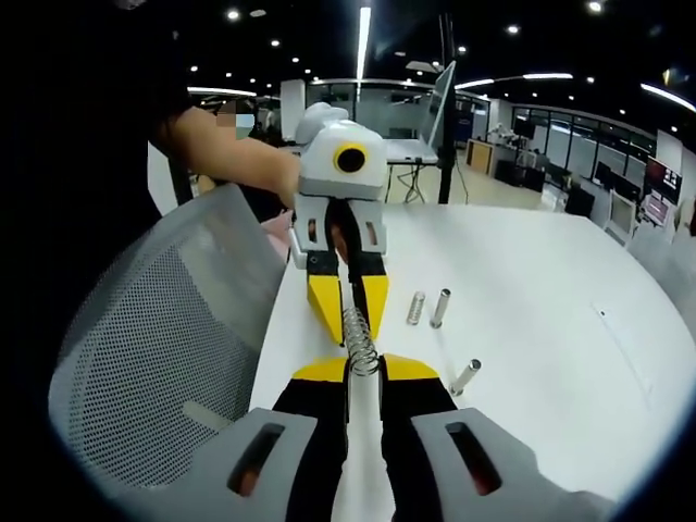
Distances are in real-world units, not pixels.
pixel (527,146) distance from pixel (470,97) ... 196.9 cm
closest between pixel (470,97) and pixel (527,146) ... pixel (527,146)
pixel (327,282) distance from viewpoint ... 15.9 cm
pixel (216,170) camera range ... 26.4 cm
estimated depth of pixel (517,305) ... 29.7 cm
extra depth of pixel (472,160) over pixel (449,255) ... 410.5 cm
